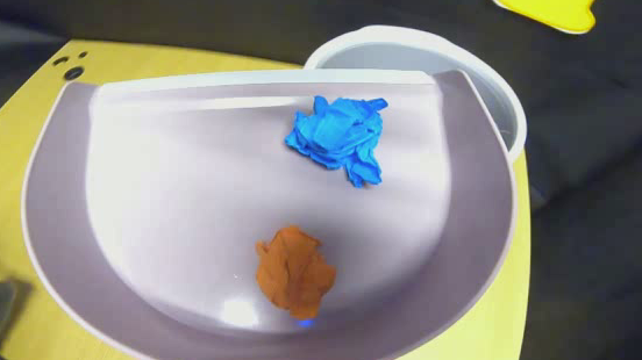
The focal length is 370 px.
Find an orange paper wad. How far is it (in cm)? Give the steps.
Position in the image: (293, 271)
Opposite edges: (255, 248), (328, 291)
Size in the image = √((328 − 255)² + (291 − 248)²) = 85 px
Real size ≈ 3.6 cm
Distance from the camera = focal length × real size / size in the image = 370 × 3.6 / 85 = 15.7 cm
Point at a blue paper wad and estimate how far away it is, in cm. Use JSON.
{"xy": [341, 137], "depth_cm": 16.0}
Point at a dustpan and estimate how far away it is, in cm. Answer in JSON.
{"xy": [271, 228], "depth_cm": 15.5}
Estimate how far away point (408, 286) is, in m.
0.14
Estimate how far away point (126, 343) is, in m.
0.10
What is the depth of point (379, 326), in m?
0.13
